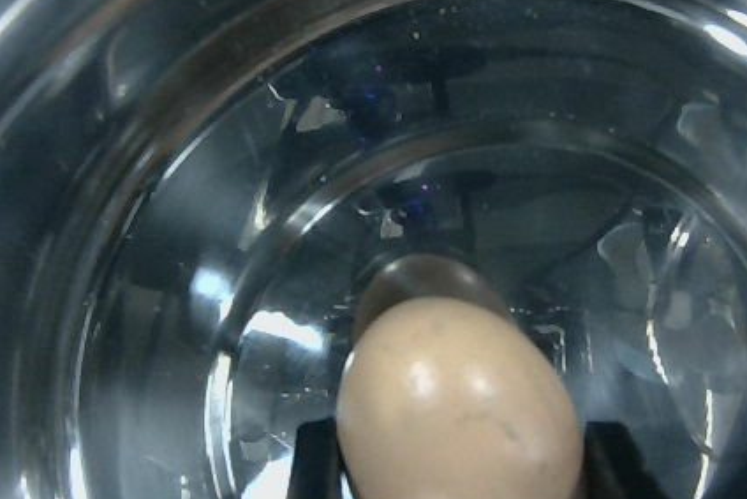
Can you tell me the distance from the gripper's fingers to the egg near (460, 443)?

0.029 metres

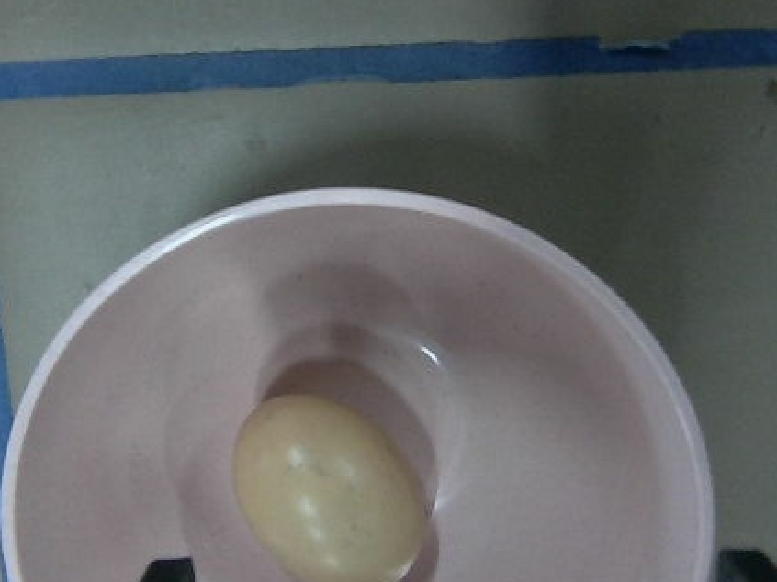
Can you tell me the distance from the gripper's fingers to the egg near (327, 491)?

0.059 metres

